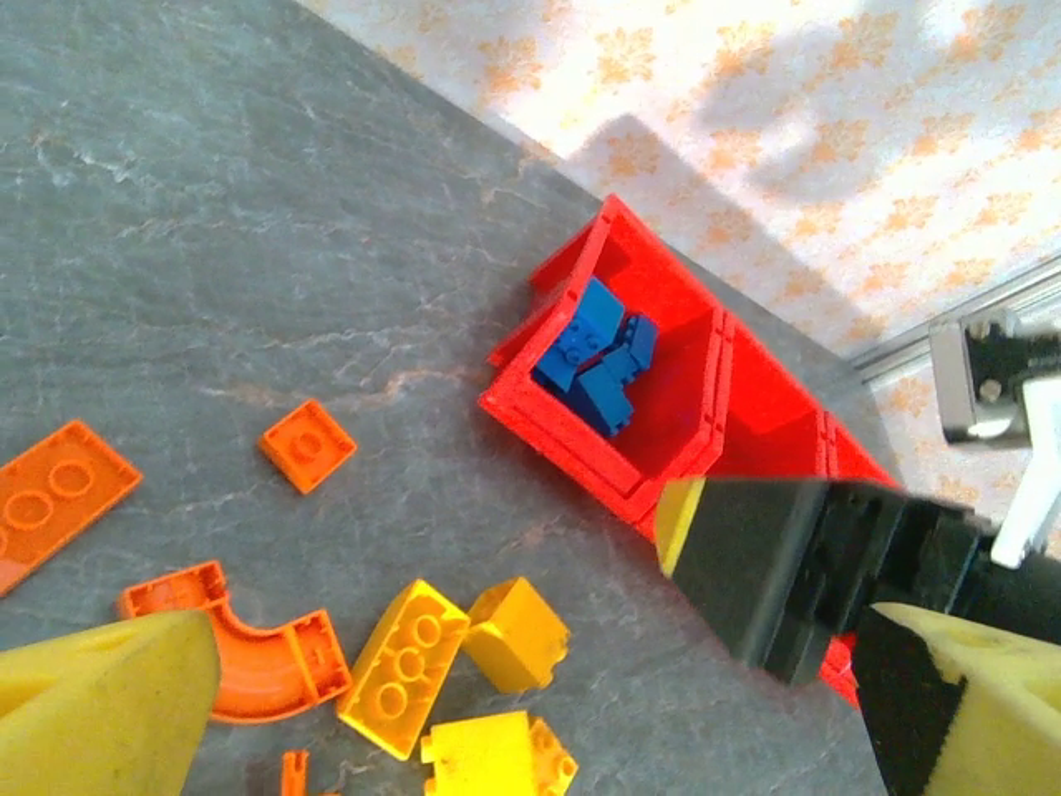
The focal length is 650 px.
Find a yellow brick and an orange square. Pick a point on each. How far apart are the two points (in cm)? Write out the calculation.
Yellow brick: at (518, 637), depth: about 29.3 cm
Orange square: at (307, 443), depth: about 29.5 cm
Gap in the image plane: about 12.9 cm
Depth gap = 29.5 - 29.3 = 0.2 cm
Total distance = sqrt(gap in the image plane^2 + depth gap^2) = sqrt(12.9^2 + 0.2^2) = 12.9 cm
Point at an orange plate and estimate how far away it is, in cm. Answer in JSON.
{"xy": [72, 476], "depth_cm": 23.0}
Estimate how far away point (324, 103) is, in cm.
41.8
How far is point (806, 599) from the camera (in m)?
0.182
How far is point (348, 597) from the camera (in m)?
0.285
